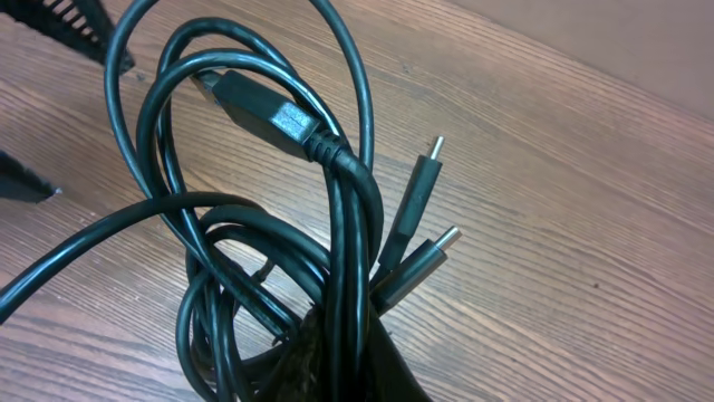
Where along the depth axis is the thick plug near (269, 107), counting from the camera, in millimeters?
105mm
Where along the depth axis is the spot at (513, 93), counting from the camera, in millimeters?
461mm
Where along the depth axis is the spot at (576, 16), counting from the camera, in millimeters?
508mm
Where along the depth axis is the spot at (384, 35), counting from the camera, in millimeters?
467mm
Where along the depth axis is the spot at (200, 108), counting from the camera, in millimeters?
404mm
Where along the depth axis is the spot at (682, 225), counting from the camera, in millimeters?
427mm
